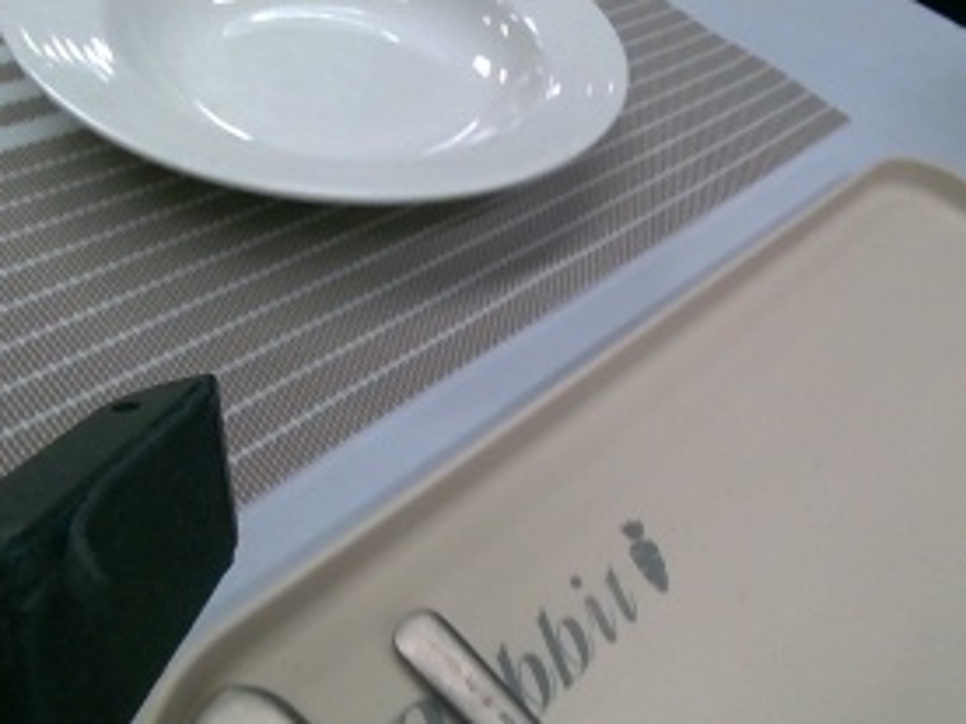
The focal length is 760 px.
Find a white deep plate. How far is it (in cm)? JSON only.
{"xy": [379, 85], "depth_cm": 29.6}
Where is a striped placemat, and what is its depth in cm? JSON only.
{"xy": [26, 274], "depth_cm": 21.2}
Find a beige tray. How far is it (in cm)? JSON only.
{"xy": [841, 673], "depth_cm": 19.0}
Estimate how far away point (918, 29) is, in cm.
47.0
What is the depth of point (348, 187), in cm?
21.1
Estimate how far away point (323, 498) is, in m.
0.191
